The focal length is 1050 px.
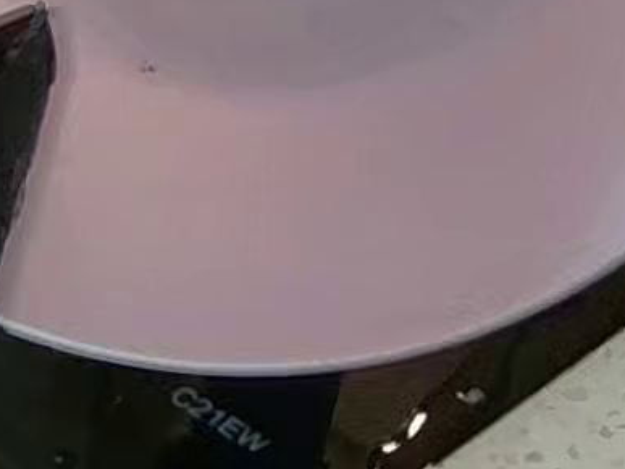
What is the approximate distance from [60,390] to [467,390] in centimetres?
7.7

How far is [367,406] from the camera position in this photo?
20.5cm

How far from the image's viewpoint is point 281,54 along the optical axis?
145mm

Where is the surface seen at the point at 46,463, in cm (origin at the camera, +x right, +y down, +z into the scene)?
(-5.2, 4.4, 21.2)

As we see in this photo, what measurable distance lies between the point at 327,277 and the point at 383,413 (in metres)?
0.082

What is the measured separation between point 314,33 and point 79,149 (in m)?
0.036

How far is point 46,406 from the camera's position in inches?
7.97

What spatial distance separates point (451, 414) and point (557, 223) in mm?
91

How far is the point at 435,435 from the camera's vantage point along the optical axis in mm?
210

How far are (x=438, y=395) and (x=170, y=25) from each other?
96mm

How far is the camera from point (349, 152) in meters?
0.139

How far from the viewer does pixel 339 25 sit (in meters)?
0.143

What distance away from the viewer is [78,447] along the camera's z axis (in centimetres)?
21.0

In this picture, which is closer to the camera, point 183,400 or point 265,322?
point 265,322

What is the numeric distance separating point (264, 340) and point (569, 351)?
0.092 metres

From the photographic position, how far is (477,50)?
13.7cm

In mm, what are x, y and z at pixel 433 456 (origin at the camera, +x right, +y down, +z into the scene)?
(25, 44, 214)

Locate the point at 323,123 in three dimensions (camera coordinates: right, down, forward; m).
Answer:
(0.002, -0.015, 0.142)

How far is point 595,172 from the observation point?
123mm

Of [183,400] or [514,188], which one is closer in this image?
[514,188]
